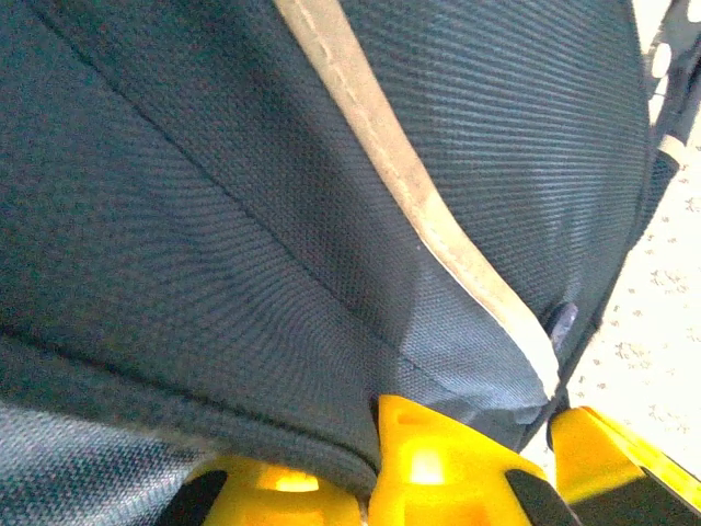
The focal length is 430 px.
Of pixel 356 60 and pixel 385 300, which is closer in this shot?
pixel 356 60

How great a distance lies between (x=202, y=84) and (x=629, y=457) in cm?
18.5

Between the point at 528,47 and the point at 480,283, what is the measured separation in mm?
62

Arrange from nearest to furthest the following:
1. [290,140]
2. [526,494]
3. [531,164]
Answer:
[526,494] → [290,140] → [531,164]

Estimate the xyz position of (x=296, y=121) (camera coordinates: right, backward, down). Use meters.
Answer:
(-0.011, -0.076, -0.025)

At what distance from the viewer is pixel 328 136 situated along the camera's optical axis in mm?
79

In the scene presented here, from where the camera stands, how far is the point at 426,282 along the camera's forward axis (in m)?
0.10

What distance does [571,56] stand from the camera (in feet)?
0.40

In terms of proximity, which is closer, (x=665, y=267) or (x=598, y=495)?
(x=598, y=495)

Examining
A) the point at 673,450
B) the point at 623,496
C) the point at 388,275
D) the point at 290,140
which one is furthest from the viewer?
the point at 673,450

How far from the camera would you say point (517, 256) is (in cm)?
12.7

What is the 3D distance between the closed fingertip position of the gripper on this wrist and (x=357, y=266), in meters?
0.03

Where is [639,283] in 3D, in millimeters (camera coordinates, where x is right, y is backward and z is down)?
(398, -598, 27)

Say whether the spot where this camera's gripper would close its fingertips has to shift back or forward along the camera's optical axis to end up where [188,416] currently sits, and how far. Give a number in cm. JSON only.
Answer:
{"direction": "back", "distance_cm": 4.1}

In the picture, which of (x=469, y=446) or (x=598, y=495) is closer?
(x=469, y=446)

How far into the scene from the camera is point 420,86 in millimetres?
90

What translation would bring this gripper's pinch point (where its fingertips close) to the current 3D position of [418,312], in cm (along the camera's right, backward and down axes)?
(1.4, -1.5, -2.3)

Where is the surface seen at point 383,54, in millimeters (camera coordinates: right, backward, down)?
(5, -83, -41)

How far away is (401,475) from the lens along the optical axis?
0.209 feet

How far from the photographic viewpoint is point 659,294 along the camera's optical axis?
22.87 inches

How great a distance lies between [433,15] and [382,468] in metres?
0.09

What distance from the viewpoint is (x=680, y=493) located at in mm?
153

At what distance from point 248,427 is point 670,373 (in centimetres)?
66.0

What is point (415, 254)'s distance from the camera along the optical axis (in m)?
0.10

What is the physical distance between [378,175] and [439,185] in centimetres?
2.0

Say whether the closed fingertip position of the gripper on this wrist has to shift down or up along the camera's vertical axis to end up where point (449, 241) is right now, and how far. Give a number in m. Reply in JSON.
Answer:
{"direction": "up", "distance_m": 0.040}

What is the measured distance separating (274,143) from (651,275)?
671 mm
